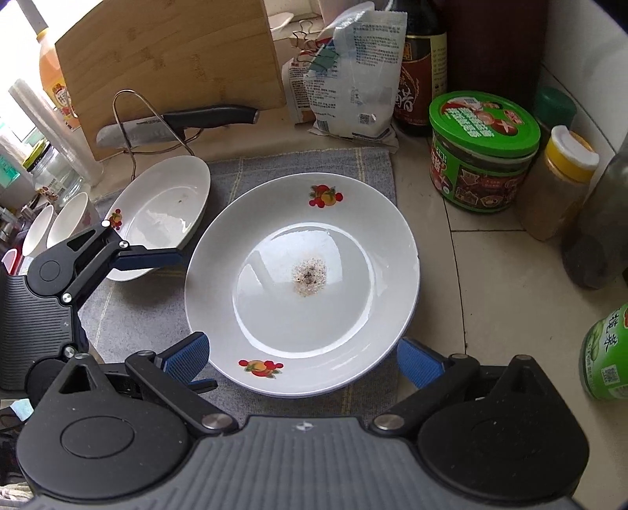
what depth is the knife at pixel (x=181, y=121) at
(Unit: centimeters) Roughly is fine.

31 cm from the camera.

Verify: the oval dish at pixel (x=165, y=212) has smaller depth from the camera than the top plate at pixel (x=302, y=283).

No

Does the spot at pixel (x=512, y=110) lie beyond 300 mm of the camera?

No

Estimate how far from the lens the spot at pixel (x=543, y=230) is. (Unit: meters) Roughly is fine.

It's roughly 0.20 m from the lens.

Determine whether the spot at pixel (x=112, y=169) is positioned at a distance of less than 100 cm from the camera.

Yes

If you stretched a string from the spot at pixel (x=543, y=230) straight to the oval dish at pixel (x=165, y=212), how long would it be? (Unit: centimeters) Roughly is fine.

Approximately 41 cm.

